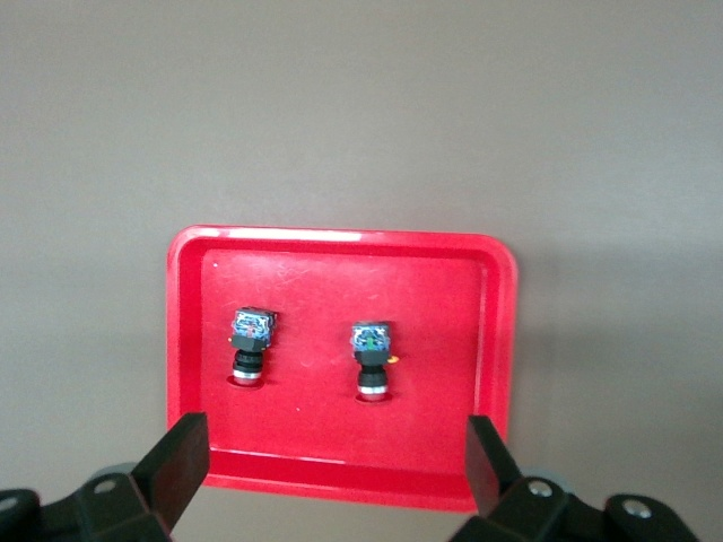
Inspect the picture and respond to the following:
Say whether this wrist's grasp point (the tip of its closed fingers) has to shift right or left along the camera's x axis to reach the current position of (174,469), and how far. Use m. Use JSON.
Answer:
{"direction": "left", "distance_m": 0.044}

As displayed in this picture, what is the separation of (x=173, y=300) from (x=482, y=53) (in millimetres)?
380

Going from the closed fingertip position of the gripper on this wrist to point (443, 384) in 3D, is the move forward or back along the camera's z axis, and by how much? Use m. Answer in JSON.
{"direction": "forward", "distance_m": 0.271}

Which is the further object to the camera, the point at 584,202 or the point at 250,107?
the point at 250,107

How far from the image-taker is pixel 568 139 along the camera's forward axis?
40.5 cm

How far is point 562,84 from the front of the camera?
40.2 centimetres

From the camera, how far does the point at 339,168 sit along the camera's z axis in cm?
43.0

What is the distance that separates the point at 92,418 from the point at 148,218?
0.762ft

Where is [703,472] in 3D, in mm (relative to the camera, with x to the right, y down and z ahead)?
(324, 189, 417)

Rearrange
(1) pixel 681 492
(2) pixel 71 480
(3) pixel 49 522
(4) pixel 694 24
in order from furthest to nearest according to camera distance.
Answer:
(2) pixel 71 480
(1) pixel 681 492
(4) pixel 694 24
(3) pixel 49 522

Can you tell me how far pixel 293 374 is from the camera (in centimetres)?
45.2

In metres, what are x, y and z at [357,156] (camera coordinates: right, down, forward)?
(-0.007, -0.117, 0.427)

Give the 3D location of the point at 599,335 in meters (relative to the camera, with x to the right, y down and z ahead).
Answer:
(0.224, 0.058, 0.417)

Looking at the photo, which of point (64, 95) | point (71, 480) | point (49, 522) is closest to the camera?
point (49, 522)

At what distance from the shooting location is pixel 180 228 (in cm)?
45.3

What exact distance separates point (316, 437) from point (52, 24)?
508mm

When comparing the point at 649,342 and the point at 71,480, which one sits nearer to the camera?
the point at 649,342

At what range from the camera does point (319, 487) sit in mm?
429

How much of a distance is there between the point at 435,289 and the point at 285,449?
23.0cm

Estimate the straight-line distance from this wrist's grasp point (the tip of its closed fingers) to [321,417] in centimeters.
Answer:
30.2

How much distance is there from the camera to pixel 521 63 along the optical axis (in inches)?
15.93

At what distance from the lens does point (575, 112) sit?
0.403 m

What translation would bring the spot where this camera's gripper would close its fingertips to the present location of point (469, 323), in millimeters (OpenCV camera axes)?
(112, -16, 264)

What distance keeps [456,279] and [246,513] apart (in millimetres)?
337

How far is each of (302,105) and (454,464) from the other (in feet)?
1.277

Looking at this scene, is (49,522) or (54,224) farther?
(54,224)

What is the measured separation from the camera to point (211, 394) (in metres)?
0.462
